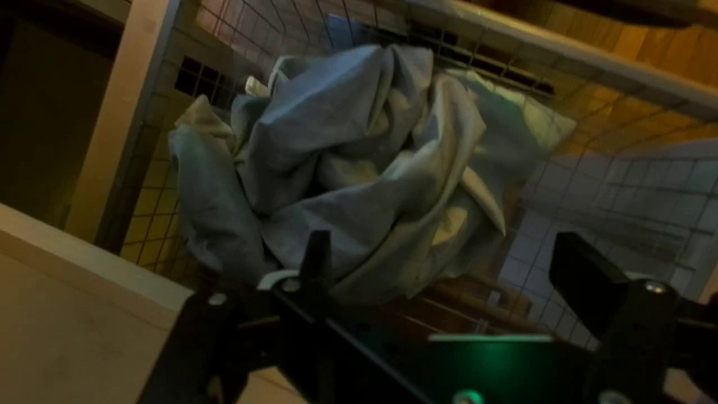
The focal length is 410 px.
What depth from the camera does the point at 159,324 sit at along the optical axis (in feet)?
0.910

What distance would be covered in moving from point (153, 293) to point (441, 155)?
0.835 feet

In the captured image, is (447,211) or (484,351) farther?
(447,211)

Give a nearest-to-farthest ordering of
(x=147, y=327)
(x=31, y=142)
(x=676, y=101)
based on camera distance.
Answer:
(x=147, y=327) < (x=676, y=101) < (x=31, y=142)

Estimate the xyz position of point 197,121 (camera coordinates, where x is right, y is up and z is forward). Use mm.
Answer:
(-160, 80, 403)

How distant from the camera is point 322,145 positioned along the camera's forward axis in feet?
1.237

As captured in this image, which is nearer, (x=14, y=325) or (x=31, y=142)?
(x=14, y=325)

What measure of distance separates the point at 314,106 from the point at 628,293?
0.993 feet

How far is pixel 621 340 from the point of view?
3.46 inches

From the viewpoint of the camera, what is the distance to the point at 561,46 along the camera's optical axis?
1.145ft

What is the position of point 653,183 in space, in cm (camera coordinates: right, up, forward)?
(34.5, 2.4, 48.7)

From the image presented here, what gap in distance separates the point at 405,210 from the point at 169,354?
1.020 feet

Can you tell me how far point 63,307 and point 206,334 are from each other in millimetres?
263

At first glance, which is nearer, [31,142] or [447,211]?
[447,211]

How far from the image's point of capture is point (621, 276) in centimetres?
12.5

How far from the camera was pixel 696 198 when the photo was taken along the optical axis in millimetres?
392

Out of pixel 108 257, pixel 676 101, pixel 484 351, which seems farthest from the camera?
pixel 676 101

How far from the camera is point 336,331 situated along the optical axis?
8.9cm

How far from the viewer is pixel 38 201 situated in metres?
0.862

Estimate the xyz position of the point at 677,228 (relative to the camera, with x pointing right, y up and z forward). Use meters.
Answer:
(0.313, -0.024, 0.409)

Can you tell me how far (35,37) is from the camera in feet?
2.752

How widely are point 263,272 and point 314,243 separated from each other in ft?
0.905

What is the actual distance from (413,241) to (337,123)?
0.136 m
